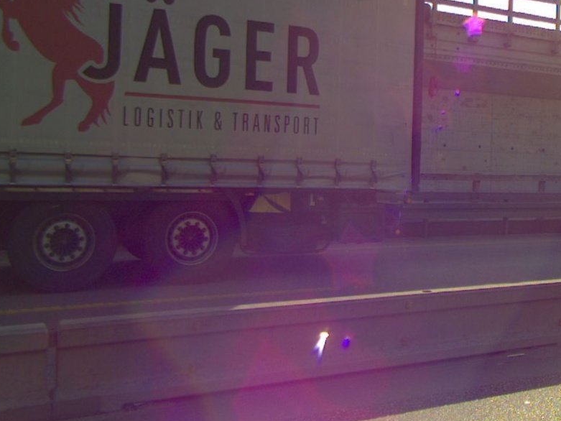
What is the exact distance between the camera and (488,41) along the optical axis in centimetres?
1712

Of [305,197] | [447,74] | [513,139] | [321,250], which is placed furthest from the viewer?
[513,139]

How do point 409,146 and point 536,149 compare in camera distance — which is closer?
point 409,146

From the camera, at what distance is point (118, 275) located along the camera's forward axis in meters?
8.70

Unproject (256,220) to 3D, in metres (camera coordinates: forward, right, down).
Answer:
(9.04, -0.26, 0.11)

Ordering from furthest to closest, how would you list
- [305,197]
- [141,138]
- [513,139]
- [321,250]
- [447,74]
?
[513,139]
[447,74]
[321,250]
[305,197]
[141,138]

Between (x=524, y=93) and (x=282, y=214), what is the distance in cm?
1191

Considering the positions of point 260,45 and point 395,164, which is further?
point 395,164

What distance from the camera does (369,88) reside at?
8997 millimetres

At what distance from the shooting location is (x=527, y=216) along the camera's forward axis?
15733 millimetres

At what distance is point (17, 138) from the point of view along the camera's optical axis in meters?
7.80

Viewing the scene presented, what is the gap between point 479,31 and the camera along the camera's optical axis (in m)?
17.0

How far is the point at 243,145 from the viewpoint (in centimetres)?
864

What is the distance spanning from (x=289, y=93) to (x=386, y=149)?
155cm

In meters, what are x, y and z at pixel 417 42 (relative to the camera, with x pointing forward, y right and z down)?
(9.17, 1.81, -2.16)

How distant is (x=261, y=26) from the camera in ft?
27.9

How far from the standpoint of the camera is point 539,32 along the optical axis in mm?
17626

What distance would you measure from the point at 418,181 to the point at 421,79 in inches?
52.5

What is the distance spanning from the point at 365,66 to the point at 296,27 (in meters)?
1.00

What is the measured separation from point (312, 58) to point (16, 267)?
168 inches

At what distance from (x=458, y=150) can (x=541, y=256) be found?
331 inches

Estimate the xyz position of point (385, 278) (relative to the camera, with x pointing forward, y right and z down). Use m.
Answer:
(8.47, 1.26, 0.78)

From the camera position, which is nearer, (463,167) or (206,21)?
(206,21)
